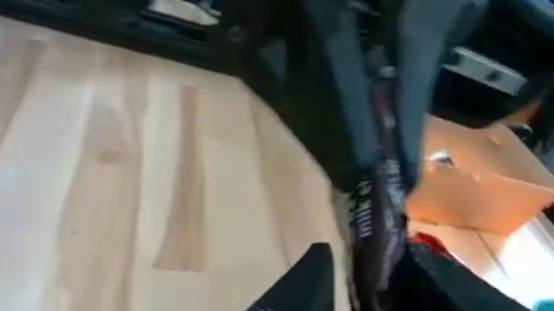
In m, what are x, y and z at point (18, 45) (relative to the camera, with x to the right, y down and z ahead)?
(-0.217, -0.092, 0.433)

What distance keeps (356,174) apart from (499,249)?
0.386 metres

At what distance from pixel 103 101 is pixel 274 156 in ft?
0.481

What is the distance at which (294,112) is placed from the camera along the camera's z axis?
0.131 m

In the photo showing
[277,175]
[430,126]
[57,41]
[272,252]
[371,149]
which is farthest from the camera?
[430,126]

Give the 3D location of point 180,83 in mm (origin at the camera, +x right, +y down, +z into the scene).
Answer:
(-92, -69, 477)

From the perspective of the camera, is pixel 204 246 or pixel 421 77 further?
pixel 204 246

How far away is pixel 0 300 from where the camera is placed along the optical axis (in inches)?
9.39

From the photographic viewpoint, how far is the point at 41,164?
0.324m

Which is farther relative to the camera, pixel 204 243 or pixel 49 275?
pixel 204 243

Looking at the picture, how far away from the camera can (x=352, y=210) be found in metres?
0.104

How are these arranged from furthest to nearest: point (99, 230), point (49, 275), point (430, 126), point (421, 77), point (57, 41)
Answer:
point (430, 126) → point (57, 41) → point (99, 230) → point (49, 275) → point (421, 77)

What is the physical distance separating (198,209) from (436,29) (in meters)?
0.234

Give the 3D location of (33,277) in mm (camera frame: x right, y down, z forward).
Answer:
(-124, 63, 254)

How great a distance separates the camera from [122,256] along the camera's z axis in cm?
28.2

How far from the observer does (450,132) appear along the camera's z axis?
52.6 cm

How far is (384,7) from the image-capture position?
15.9 centimetres

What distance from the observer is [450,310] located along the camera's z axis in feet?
0.249

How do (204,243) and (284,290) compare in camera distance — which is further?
(204,243)

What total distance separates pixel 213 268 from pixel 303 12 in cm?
20.6

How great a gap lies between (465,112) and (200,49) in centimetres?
36.0

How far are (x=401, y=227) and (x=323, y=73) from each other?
44mm

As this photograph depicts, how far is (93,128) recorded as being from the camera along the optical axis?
14.76 inches
